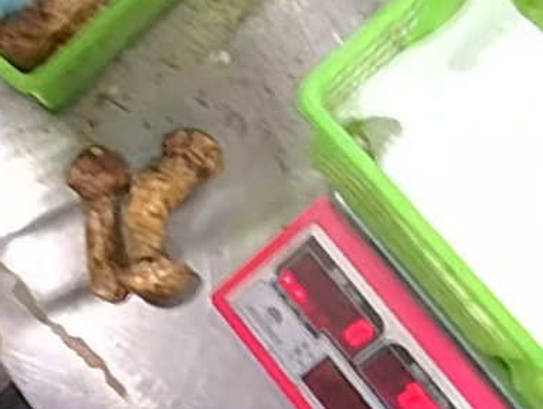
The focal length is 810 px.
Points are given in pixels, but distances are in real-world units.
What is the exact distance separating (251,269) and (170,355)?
0.086 metres

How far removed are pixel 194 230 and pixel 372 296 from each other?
0.453 feet

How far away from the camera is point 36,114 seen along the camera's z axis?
0.561 metres

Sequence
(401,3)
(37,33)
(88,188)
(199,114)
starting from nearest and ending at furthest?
(401,3) < (37,33) < (88,188) < (199,114)

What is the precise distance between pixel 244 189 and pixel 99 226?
0.105 m

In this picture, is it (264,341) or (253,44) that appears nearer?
(264,341)

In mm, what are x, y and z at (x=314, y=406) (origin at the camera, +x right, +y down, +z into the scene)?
(26, 125, 514)

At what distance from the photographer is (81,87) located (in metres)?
0.554

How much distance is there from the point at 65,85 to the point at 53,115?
27mm

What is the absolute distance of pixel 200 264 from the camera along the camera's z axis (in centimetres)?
55.3

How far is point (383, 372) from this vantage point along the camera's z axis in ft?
1.633

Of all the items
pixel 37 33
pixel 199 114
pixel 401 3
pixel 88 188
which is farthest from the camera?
pixel 199 114

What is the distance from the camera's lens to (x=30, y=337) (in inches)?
20.91

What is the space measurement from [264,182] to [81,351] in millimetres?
168

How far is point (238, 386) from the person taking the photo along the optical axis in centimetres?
54.0

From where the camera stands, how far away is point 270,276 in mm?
509

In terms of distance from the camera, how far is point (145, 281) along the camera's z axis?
510 mm

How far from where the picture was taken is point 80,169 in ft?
1.752

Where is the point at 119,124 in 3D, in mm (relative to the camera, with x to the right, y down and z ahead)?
(-109, -57, 573)

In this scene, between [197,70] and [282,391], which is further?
[197,70]

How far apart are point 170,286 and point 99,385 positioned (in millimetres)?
84

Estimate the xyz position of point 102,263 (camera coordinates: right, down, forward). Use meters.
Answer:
(-0.110, 0.038, 0.527)

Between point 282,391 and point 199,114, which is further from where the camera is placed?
point 199,114
